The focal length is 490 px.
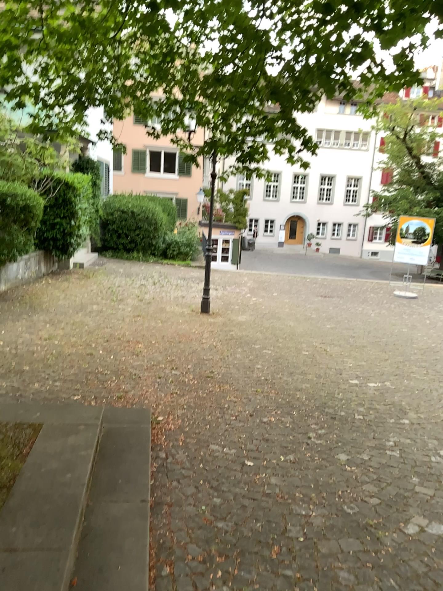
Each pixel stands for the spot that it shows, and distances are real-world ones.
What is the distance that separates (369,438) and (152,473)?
5.89 ft

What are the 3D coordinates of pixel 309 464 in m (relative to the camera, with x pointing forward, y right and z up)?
(3.42, 0.60, -1.19)

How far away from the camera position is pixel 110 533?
2.36 metres

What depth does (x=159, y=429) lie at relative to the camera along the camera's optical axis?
3811mm

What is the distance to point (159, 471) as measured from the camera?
126 inches

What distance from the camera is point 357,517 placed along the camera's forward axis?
9.22 ft

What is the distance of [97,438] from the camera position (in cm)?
304

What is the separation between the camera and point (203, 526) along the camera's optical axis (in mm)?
2627

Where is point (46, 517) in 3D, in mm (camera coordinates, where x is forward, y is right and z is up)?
(2199, -788, -998)

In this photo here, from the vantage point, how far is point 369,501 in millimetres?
2988

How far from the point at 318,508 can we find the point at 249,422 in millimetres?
1288

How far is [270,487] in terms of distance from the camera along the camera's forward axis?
3078 mm

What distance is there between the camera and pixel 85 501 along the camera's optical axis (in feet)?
8.02

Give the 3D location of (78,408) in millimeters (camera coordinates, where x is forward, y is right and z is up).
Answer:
(3400, -996, -794)

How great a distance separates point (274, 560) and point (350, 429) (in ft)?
6.19
